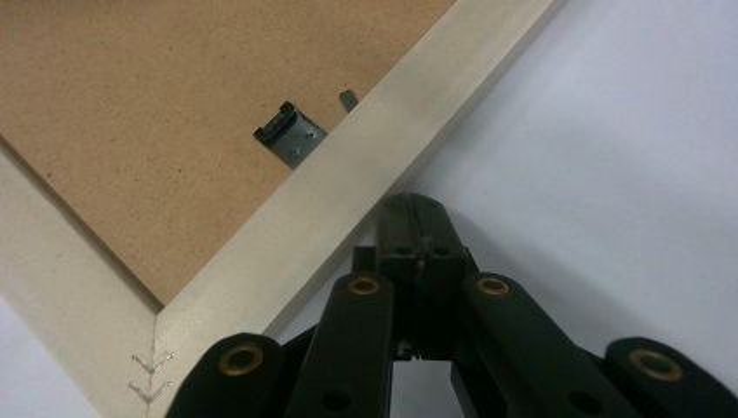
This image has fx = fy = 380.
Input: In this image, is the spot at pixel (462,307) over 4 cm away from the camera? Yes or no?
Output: yes
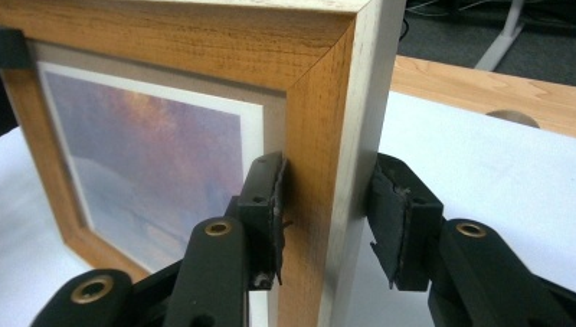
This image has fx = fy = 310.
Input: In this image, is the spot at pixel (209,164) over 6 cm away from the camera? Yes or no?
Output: yes
